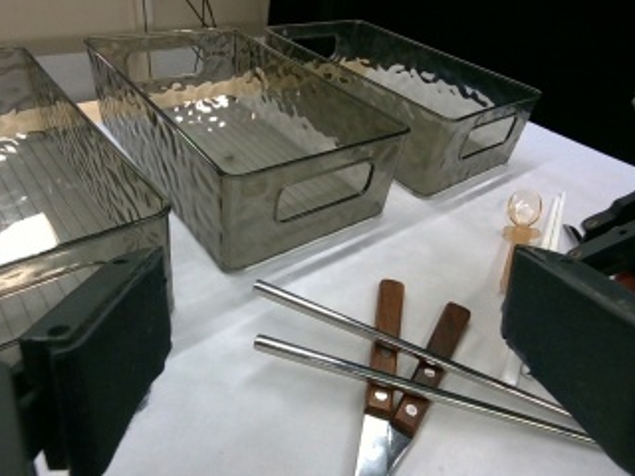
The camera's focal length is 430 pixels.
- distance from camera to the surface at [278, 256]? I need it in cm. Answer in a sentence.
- The distance between the lens and the surface at [278, 256] is 30.2cm.
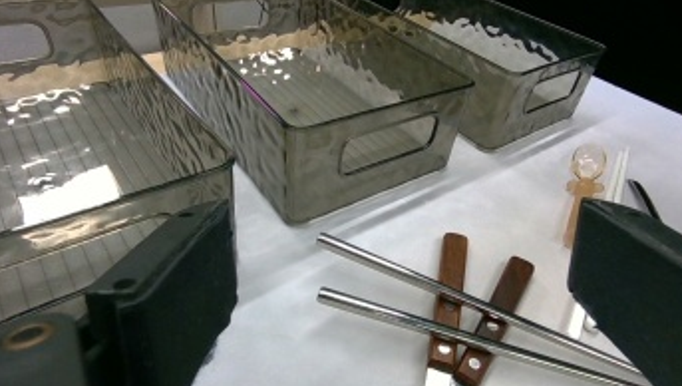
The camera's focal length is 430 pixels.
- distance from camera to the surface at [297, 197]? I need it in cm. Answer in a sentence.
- The distance between the lens and the surface at [297, 197] is 27.2cm.
